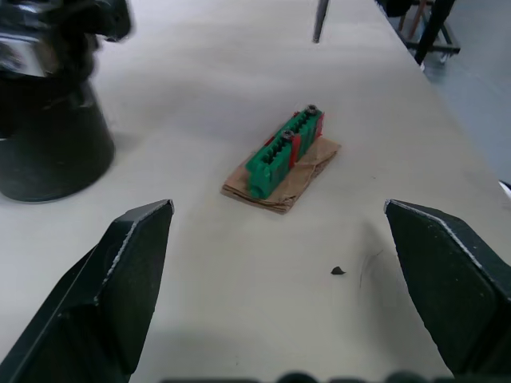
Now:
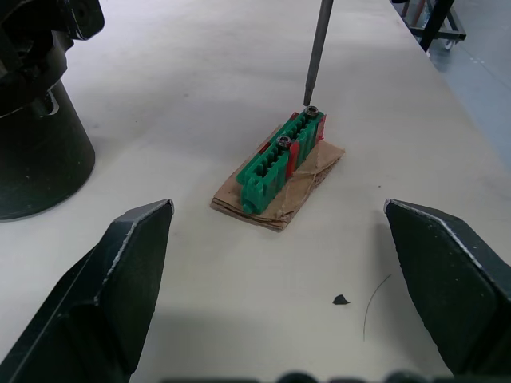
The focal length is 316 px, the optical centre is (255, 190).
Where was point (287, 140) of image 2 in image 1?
[291, 134]
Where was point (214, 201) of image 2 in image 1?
[224, 188]
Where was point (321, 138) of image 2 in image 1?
[320, 134]
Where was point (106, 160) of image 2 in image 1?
[124, 153]
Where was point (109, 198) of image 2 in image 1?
[128, 185]
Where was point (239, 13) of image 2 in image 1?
[243, 24]
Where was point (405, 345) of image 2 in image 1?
[395, 309]
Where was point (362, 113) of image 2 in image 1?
[358, 114]
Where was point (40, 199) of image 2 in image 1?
[67, 183]
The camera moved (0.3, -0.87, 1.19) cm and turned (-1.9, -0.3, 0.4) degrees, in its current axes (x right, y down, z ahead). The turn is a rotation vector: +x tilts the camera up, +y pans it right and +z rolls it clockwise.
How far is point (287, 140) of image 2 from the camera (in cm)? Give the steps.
Same point in image 1: (291, 134)
Lens distortion: small
With the camera's turn undone = (291, 134) rotated by (1.9, 0.3, -0.4) degrees = (292, 123)
Disparity in y = 123 − 140 = -17 px
Pixels from centre = 123 − 190 = -67 px
Depth = (focal length × move down − pixels from centre × move ahead) ÷ disparity = (316 × (-0.87) − (-67) × 1.19) ÷ (-17) = (-274.92 − (-79.73)) ÷ (-17) = -195.19 ÷ (-17) = 11.5 cm
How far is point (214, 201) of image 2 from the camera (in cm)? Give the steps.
Same point in image 1: (224, 188)
Lens distortion: small
With the camera's turn undone = (224, 188) rotated by (1.9, 0.3, -0.4) degrees = (226, 178)
Disparity in y = 178 − 201 = -23 px
Pixels from centre = 178 − 190 = -12 px
Depth = (focal length × move down − pixels from centre × move ahead) ÷ disparity = (316 × (-0.87) − (-12) × 1.19) ÷ (-23) = (-274.92 − (-14.28)) ÷ (-23) = -260.64 ÷ (-23) = 11.3 cm
